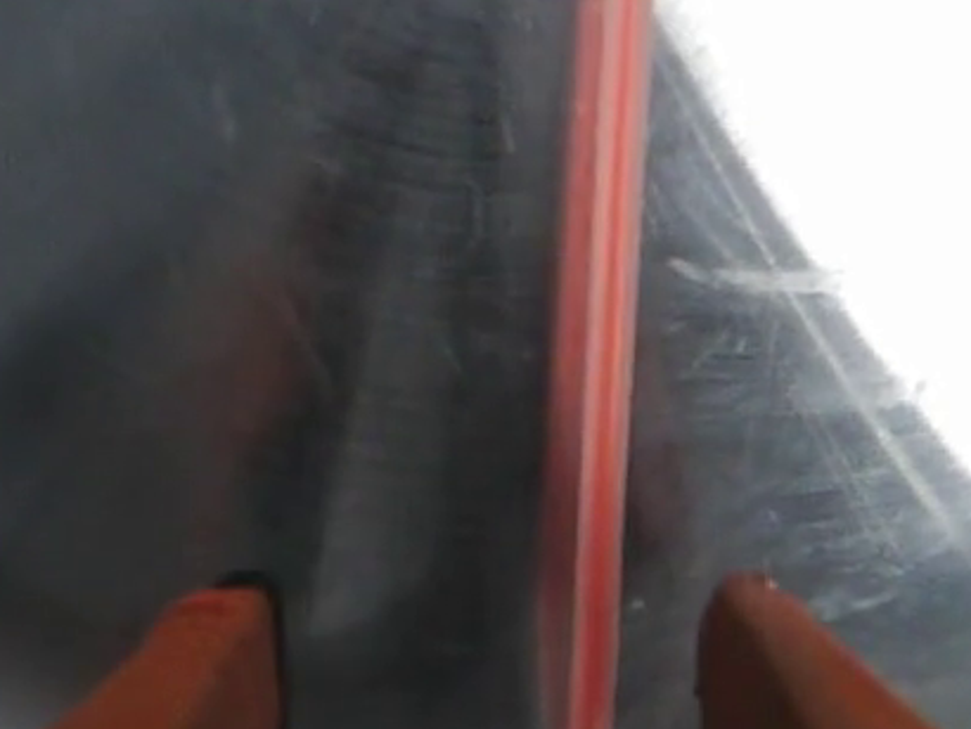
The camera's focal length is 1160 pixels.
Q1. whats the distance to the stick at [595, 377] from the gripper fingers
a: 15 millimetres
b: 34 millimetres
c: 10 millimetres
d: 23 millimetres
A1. b

